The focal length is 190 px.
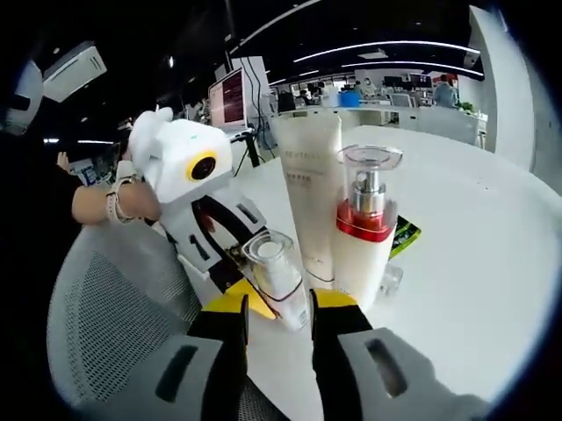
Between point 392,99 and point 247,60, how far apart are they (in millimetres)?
3170

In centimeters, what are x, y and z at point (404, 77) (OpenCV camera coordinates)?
(314.9, -335.2, 294.1)

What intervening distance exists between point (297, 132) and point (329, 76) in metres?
5.648

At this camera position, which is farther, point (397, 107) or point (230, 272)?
point (397, 107)

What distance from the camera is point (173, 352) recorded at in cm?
4.3

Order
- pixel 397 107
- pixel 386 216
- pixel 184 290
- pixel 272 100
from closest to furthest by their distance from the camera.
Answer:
pixel 386 216, pixel 184 290, pixel 397 107, pixel 272 100

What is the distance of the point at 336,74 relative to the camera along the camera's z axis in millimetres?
4021

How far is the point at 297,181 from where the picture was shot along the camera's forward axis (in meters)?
0.139

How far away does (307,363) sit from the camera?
131 millimetres

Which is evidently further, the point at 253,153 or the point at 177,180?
the point at 253,153

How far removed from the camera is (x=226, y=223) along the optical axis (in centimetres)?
17.5

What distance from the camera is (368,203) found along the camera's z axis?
0.097m

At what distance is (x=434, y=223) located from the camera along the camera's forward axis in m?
0.233

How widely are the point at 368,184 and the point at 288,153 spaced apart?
2.57 inches

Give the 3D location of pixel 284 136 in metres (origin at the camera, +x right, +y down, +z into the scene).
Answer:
(0.004, -0.054, 0.129)

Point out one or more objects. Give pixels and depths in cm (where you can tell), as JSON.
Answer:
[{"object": "white table", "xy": [473, 264]}, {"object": "pump bottle", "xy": [364, 232], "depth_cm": 10.0}, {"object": "white REVITALIFT tube", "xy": [308, 188], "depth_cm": 13.3}, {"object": "white mesh chair", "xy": [106, 325]}]

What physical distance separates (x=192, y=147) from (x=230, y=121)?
2.033ft

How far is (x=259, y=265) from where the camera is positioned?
0.363 ft
